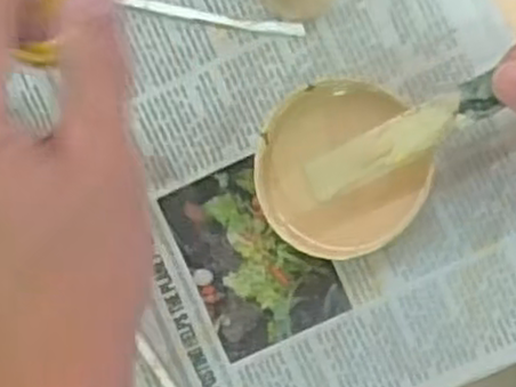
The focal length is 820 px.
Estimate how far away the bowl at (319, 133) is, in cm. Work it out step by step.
Endpoints: (254, 169), (434, 169)
True span ≈ 9.1 cm
Apparent span = 434 − 254 = 180 px
Distance = focal length × true span / apparent span = 820 × 9.1 / 180 = 41.5 cm
